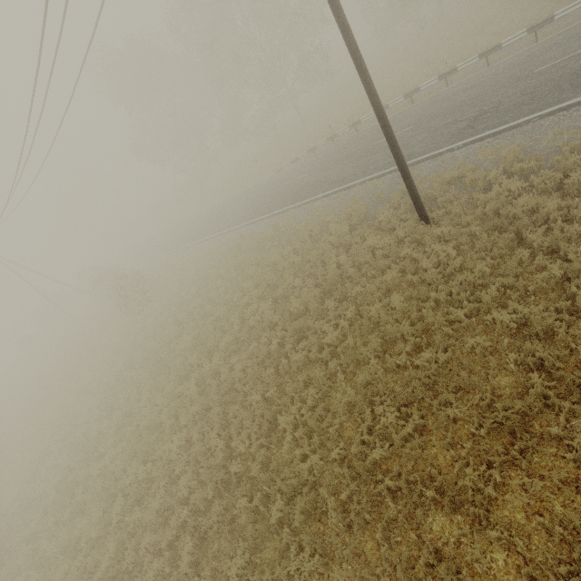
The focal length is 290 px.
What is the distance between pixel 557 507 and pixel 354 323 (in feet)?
19.2

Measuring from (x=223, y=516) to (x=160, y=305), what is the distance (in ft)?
52.1

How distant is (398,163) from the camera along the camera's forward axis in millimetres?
9227

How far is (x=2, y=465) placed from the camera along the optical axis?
18281 mm

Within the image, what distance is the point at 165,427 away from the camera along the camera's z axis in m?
11.6

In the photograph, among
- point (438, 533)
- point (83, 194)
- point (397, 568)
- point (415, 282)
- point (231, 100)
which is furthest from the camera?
point (83, 194)

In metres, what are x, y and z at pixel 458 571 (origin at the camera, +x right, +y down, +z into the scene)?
(2.83, 4.72, 4.88)

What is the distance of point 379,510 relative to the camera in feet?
19.8

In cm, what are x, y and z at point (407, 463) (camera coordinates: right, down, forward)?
(253, 376, 631)

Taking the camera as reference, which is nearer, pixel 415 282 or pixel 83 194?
pixel 415 282

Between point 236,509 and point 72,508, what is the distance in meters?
8.12

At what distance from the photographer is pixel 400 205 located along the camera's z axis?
477 inches

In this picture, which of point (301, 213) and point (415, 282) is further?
point (301, 213)

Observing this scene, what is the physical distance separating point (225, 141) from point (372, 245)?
111 feet

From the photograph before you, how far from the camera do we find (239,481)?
8.28 metres

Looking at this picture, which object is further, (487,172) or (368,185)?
(368,185)

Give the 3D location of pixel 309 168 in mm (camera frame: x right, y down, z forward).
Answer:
(1383, -9076, 21594)

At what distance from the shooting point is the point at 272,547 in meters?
6.75

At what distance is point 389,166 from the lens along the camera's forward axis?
14750mm

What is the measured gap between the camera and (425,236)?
9.50m

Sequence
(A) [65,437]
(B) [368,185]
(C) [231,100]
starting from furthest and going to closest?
(C) [231,100] > (A) [65,437] > (B) [368,185]

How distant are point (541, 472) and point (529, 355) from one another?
2189 mm

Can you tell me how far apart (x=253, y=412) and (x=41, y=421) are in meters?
19.5
